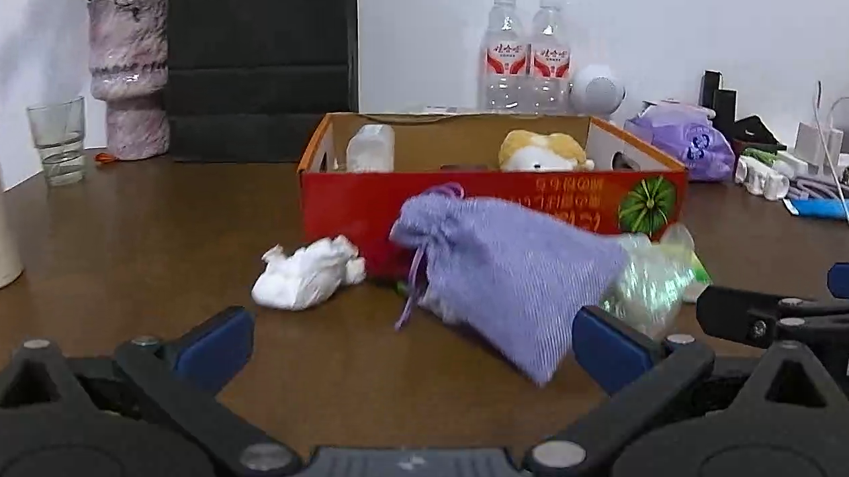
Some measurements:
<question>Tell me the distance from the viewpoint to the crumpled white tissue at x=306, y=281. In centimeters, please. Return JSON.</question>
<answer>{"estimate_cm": 30.6}</answer>
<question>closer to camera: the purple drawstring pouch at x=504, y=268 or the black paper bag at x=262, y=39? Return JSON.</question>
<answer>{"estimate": "purple drawstring pouch"}</answer>
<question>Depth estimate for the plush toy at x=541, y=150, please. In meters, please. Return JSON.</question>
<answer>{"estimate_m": 0.514}</answer>
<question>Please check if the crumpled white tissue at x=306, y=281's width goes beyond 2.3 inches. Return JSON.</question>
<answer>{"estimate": false}</answer>
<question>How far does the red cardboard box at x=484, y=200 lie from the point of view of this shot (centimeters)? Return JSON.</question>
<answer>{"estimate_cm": 30.6}</answer>
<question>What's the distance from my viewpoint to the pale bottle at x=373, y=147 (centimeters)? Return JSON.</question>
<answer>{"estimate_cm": 49.1}</answer>
